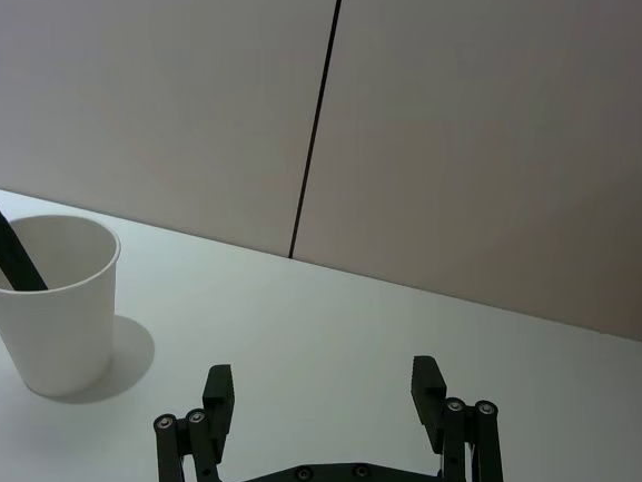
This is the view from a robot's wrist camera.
Given the spot at 425,182 and the spot at 458,420, the farther one from the lens is the spot at 425,182.
From the viewpoint of this photo, the spot at 145,440 is 31.0 centimeters away.
Along the camera's viewing axis, the spot at 303,431 is 34.3 centimeters out.
The spot at 303,431 and the spot at 309,204 are 23.5 centimeters apart.
Measured from the camera, the spot at 309,204 sits behind the spot at 76,226 by 16.3 centimeters.
A string stretched from the spot at 425,182 to the spot at 253,25 would measure 22.1 centimeters.
The spot at 253,25 lies at roughly 39.1 centimeters from the camera.
